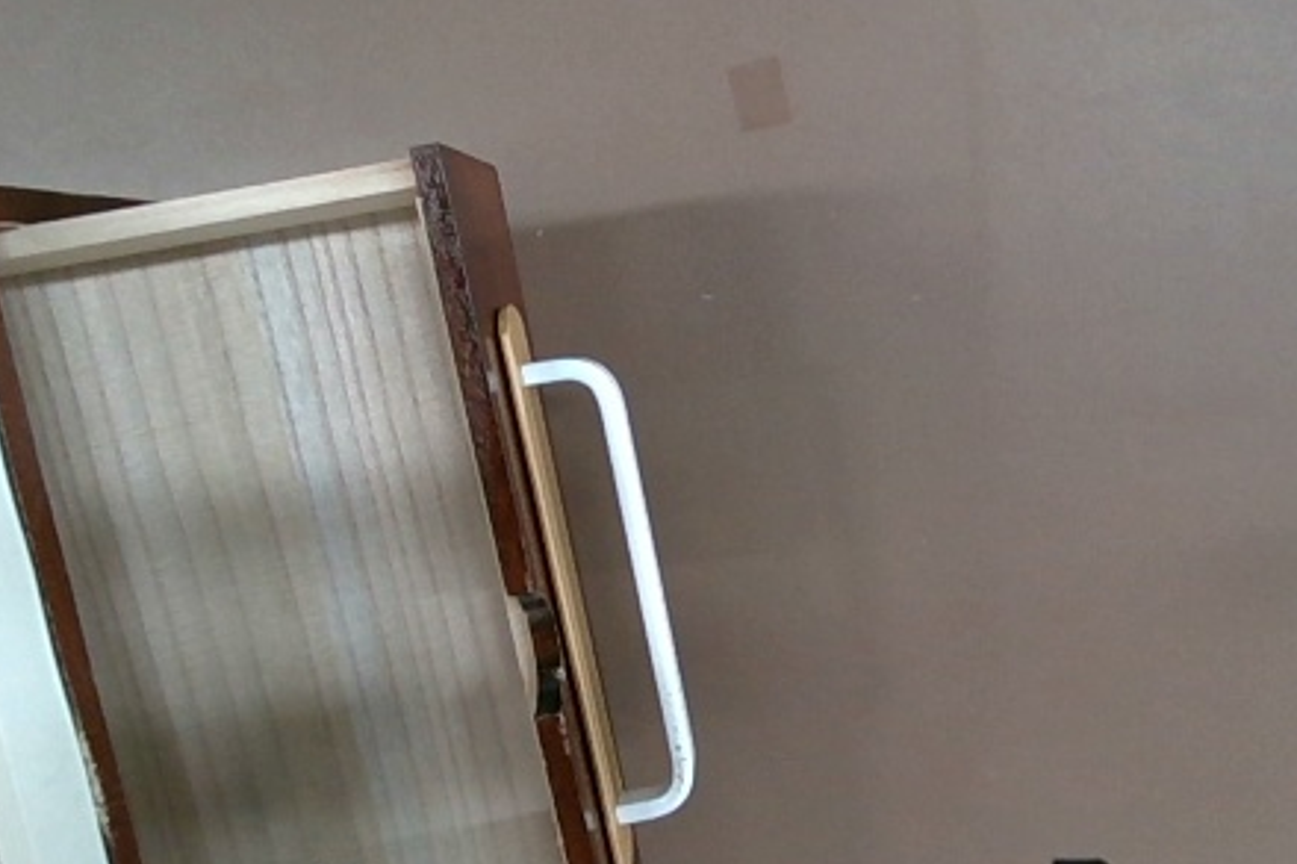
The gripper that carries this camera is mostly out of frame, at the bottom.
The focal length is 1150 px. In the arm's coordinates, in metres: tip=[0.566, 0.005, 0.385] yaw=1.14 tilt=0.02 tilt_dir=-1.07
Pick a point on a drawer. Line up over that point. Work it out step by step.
Drawer: at (284, 594)
Going straight down, the gripper lands at: (767, 428)
Gap right in the picture ≈ -0.166 m
Gap up in the picture ≈ -0.034 m
Picture right, in the arm's axes = (cos(yaw), sin(yaw)) = (cos(1.14), sin(1.14)) = (0.418, 0.909)
Picture up, in the arm's axes = (-sin(yaw), cos(yaw)) = (-0.909, 0.418)
Move = gap right × picture right + gap up × picture up = -0.166 × (0.418, 0.909) + (-0.034) × (-0.909, 0.418) = (-0.038, -0.165) m
Target = tip + move = (0.566, 0.005) + (-0.038, -0.165) = (0.528, -0.160) m
Distance to move = √((-0.038)² + (-0.165)²) = 0.169 m
Lined up to begin with (within 0.02 m)? 0.169 ≥ 0.02, so no
